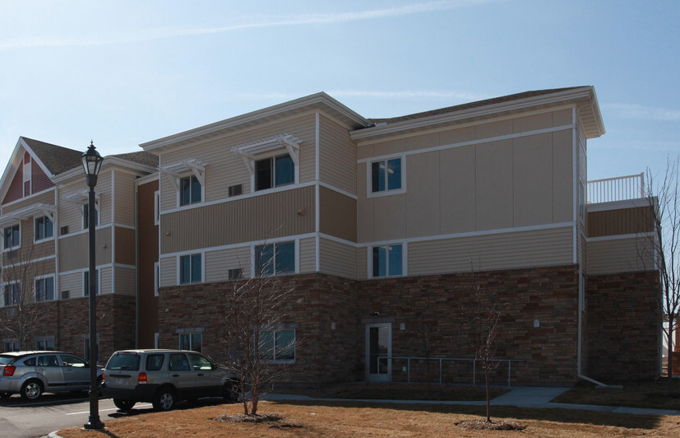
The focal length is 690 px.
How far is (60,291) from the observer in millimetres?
34087

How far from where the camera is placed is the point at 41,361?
2064 cm

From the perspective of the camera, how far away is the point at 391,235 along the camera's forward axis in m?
25.0

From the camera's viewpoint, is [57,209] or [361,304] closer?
[361,304]

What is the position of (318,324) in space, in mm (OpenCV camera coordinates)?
(-715, 3491, 22746)

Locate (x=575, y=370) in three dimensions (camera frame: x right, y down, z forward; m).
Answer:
(7.01, 4.53, 21.29)

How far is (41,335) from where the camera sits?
114 feet

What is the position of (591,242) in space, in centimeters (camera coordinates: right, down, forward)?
(906, 87, 2597)

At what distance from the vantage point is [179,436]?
461 inches

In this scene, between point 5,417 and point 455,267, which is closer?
point 5,417

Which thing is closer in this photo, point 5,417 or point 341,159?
point 5,417

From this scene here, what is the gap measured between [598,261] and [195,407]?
15636mm

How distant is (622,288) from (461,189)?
6964mm

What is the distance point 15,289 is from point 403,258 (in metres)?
22.1

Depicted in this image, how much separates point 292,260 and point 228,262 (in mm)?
3184

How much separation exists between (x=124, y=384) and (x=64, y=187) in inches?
814

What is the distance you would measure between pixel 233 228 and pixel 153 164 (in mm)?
10059

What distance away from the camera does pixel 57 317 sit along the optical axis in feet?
111

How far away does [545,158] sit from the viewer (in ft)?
74.5

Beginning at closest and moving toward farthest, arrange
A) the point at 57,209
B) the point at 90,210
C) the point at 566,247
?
the point at 90,210 → the point at 566,247 → the point at 57,209

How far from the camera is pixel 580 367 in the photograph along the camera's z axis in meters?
22.0

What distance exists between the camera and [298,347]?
22862mm

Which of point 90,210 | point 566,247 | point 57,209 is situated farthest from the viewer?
point 57,209
